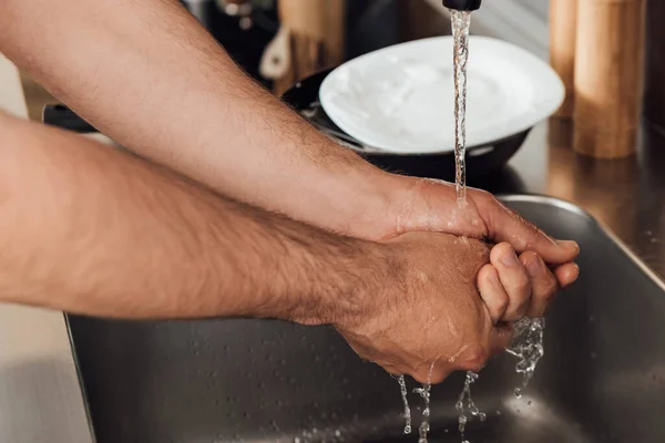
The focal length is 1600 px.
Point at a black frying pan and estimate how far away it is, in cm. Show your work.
Pixel: (381, 160)
Edge pixels: (45, 106), (511, 156)
Apparent span = sqrt((511 - 45)**2 + (156 - 106)**2) = 469 px
Real span ~ 44.0 cm
Depth = focal length * real span / apparent span = 1600 * 44.0 / 469 = 150.1 cm
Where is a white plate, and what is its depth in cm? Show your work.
Pixel: (426, 95)
Edge pixels: (321, 102), (563, 86)
Apparent span = sqrt((563 - 321)**2 + (102 - 86)**2) = 243 px
Real span ~ 24.0 cm
Depth = focal length * real span / apparent span = 1600 * 24.0 / 243 = 158.0 cm
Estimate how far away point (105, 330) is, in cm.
148.6
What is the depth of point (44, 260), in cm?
104.1
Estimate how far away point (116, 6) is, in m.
1.369
